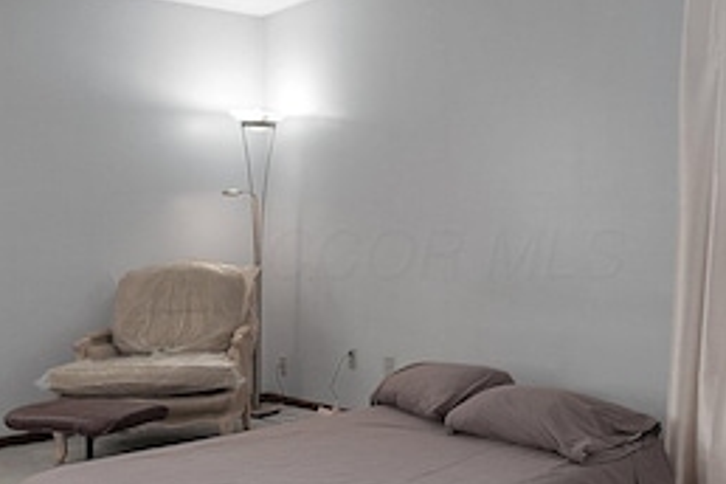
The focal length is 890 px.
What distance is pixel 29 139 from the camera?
5105 mm

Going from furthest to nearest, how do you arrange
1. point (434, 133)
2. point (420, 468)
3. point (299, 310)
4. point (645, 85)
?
point (299, 310) → point (434, 133) → point (645, 85) → point (420, 468)

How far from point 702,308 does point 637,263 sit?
46 cm

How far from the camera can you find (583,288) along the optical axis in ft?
12.9

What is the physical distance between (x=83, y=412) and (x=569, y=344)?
2286 mm

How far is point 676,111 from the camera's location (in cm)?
354

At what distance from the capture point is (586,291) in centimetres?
391

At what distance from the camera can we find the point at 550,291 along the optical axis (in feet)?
13.4

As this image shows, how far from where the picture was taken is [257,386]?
5754mm

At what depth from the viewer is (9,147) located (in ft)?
16.5

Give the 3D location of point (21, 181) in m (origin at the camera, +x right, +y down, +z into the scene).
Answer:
(-1.86, -0.33, 5.08)

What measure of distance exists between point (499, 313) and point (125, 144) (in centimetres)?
253

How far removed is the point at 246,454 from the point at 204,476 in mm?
308

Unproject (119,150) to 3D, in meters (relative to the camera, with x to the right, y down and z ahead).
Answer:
(-1.42, -0.54, 5.41)

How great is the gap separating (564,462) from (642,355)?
0.82 metres

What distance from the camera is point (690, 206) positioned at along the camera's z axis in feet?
10.9

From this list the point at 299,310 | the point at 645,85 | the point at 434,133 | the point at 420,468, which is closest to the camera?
the point at 420,468

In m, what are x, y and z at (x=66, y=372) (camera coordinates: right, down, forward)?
(-1.47, 0.66, 4.61)

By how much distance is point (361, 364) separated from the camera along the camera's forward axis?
204 inches

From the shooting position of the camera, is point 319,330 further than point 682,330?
Yes

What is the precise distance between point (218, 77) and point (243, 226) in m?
0.97

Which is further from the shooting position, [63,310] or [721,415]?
[63,310]

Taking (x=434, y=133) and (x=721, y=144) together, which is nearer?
(x=721, y=144)
